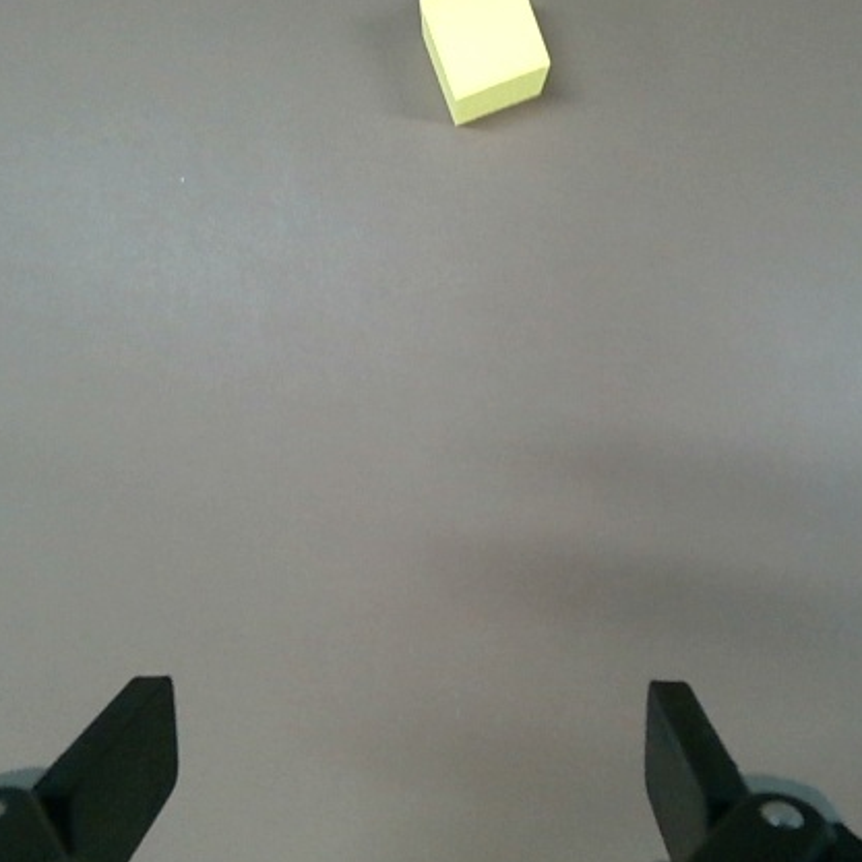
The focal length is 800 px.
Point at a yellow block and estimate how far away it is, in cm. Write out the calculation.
Pixel: (480, 27)
Endpoints: (433, 61), (537, 25)
Span in the image = √((537 - 433)² + (61 - 25)²) = 110 px
True span ≈ 6.5 cm
Depth = focal length · true span / span in the image = 800 · 6.5 / 110 = 47.3 cm
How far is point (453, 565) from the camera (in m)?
0.57
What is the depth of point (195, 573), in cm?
56.6
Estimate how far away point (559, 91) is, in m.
0.54
